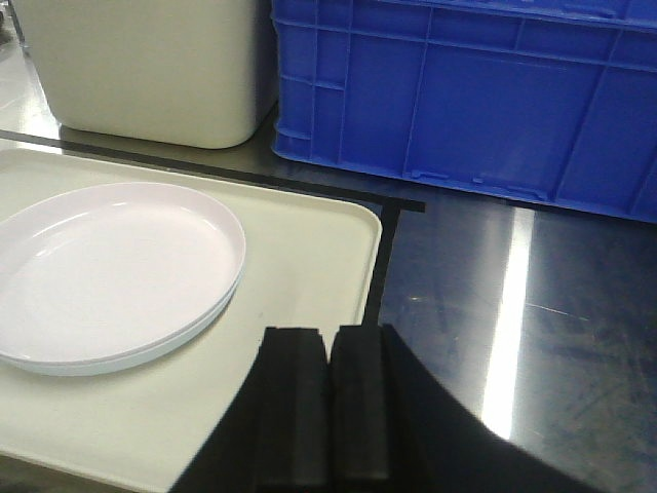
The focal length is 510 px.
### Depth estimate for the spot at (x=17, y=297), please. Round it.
0.34 metres

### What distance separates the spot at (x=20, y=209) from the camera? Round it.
0.43 metres

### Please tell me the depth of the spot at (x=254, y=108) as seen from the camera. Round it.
0.52 metres

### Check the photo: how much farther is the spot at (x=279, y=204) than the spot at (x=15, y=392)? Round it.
0.16 metres

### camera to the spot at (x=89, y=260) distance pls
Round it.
0.37 metres

